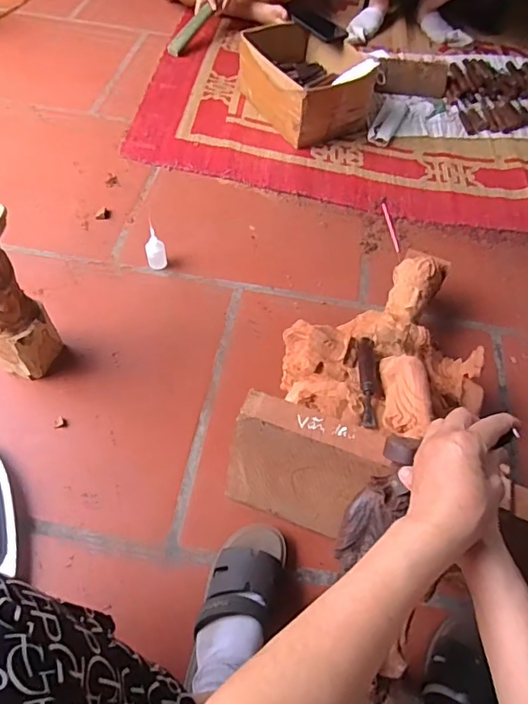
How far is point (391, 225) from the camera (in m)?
1.125
